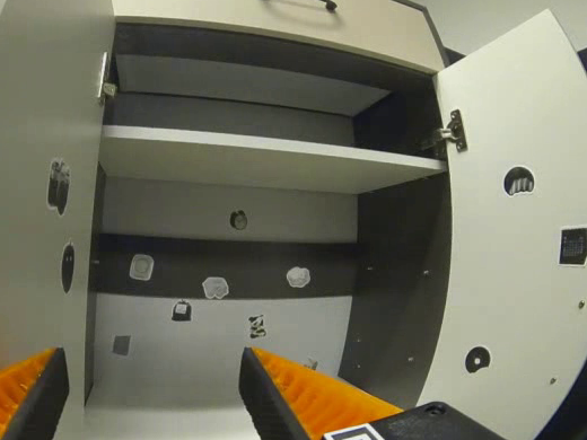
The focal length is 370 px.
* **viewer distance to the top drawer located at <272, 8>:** 36.3 centimeters.
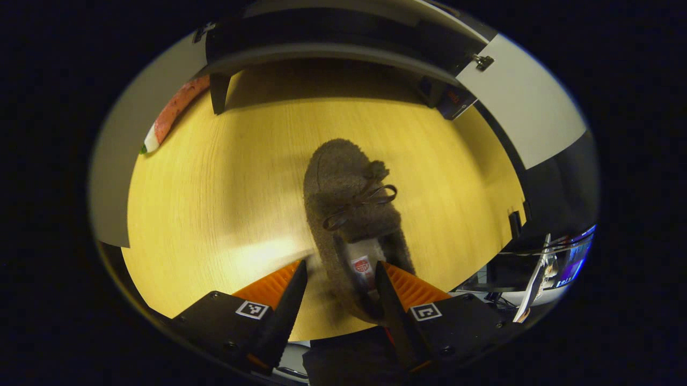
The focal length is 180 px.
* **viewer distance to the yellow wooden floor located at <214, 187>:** 17.0 centimeters.
